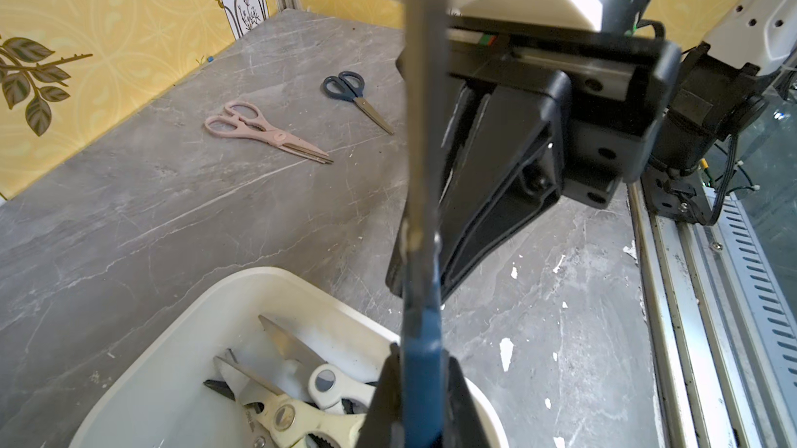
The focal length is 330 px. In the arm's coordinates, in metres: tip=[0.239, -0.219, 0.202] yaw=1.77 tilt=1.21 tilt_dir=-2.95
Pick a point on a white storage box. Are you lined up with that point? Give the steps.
White storage box: pixel (161, 428)
Going straight down, the gripper lands at: (416, 374)
Error right in the picture: about -0.182 m
Error up in the picture: about 0.013 m (measured in the arm's xy plane; from this camera angle, the point appears below the landing spot)
Picture right, in the arm's axes = (cos(yaw), sin(yaw)) = (cos(1.77), sin(1.77)) = (-0.198, 0.980)
Picture up, in the arm's axes = (-sin(yaw), cos(yaw)) = (-0.980, -0.198)
Move = error right * picture right + error up * picture up = -0.182 * (-0.198, 0.980) + 0.013 * (-0.980, -0.198) = (0.023, -0.181) m
Goal = tip + move = (0.239, -0.219) + (0.023, -0.181) = (0.262, -0.400) m
Length of the move = sqrt(0.023^2 + (-0.181)^2) = 0.182 m
Lined up (within 0.02 m)? 0.182 >= 0.02, so no
